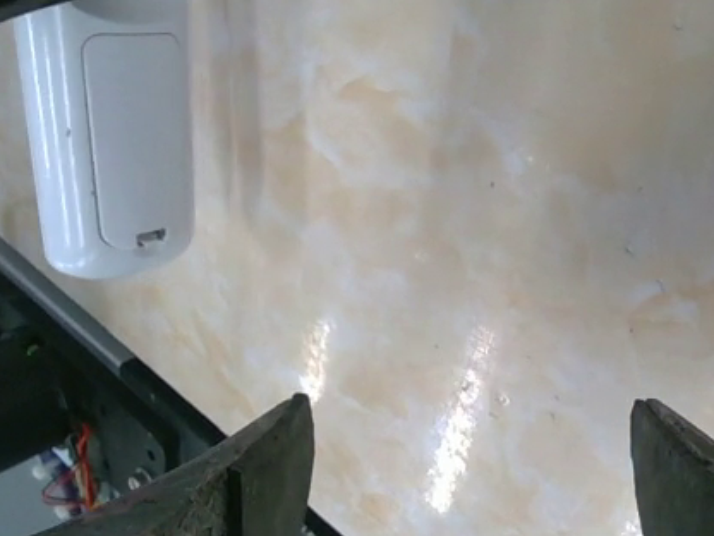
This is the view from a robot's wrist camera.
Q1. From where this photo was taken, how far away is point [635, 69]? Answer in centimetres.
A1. Approximately 15.5 cm.

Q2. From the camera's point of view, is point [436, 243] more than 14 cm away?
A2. yes

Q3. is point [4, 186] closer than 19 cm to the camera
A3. no

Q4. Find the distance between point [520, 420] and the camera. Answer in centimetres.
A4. 21.2 cm from the camera.

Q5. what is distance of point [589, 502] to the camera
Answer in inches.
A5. It's about 8.0 in away.

